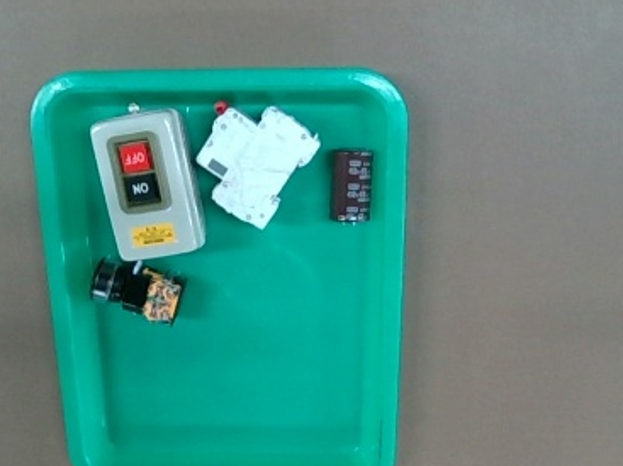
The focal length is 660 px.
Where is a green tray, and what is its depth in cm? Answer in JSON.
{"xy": [265, 393], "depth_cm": 54.2}
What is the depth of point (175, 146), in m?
0.440
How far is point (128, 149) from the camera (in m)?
0.437
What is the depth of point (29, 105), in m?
0.482
